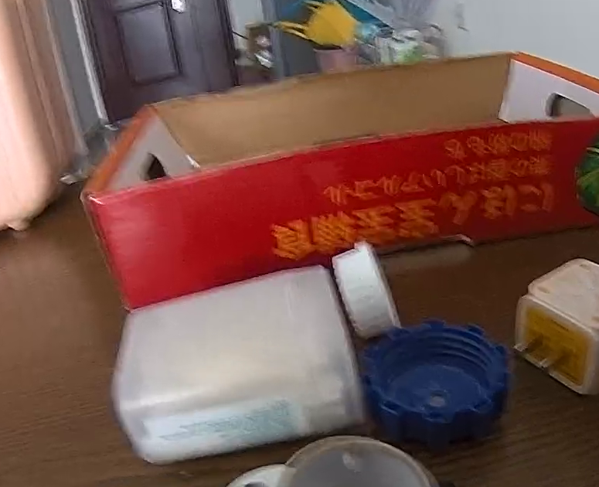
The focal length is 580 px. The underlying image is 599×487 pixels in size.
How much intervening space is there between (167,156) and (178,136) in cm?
5.1

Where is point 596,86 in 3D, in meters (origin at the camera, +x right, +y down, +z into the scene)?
(0.203, -0.120, 0.361)

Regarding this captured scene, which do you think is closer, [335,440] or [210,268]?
[335,440]

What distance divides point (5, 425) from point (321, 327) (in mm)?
164

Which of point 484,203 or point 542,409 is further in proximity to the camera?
point 484,203

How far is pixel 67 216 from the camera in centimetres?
48.0

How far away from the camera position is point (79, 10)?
4.206 meters

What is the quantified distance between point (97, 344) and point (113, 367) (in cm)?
2.8

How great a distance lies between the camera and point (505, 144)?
0.284m

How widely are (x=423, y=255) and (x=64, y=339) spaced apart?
0.666 ft

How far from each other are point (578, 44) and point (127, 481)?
1277mm

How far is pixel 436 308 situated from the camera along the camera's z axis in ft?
0.869

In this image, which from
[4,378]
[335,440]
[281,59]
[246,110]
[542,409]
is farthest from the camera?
[281,59]

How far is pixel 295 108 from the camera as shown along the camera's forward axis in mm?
491

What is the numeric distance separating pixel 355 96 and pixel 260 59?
357.0cm

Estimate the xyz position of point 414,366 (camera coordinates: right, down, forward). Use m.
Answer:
(0.043, 0.045, 0.209)

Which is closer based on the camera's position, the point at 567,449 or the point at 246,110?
the point at 567,449

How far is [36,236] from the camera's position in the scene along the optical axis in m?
0.455

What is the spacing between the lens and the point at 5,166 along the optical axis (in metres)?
0.453

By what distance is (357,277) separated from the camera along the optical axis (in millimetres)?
234

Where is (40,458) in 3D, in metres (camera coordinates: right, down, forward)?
(-0.113, 0.086, 0.217)

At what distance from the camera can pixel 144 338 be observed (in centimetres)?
20.9

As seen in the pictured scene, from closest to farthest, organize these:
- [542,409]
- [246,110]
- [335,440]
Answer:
[335,440], [542,409], [246,110]
